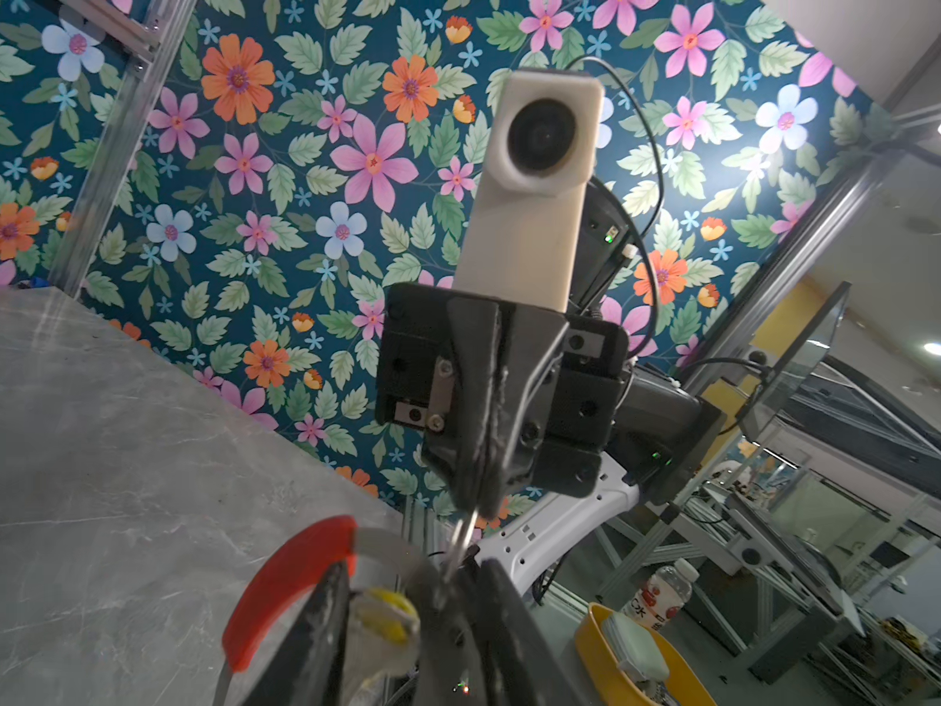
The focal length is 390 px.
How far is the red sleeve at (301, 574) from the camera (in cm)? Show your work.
True size ≈ 4.8 cm
Edges: (223, 644), (357, 525)
Size in the image = √((357 - 223)² + (644 - 525)²) = 179 px
Depth = focal length × true size / size in the image = 390 × 4.8 / 179 = 10.5 cm
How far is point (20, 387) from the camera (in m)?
0.47
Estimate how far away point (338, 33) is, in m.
0.62
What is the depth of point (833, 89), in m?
0.60
